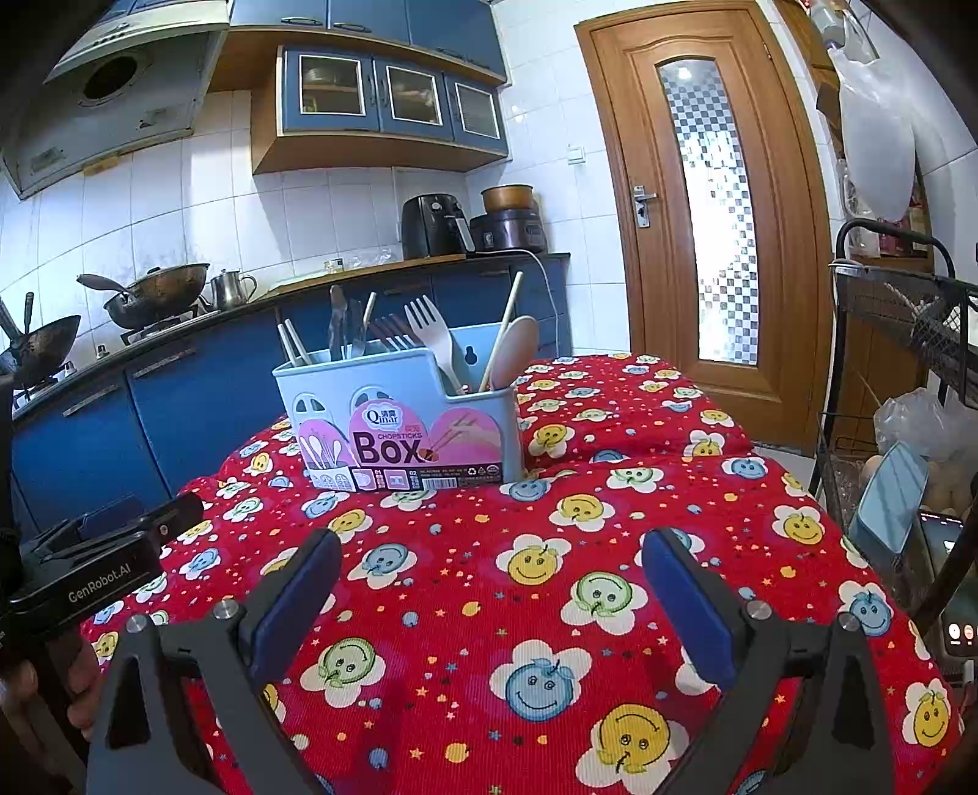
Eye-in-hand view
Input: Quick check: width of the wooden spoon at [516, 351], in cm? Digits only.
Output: 2.4
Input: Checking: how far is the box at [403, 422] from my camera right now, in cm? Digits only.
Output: 26.0
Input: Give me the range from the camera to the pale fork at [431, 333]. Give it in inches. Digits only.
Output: 11.6
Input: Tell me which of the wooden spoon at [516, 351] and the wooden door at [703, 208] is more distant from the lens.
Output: wooden door
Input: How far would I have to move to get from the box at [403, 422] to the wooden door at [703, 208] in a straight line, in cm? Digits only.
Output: 144.4
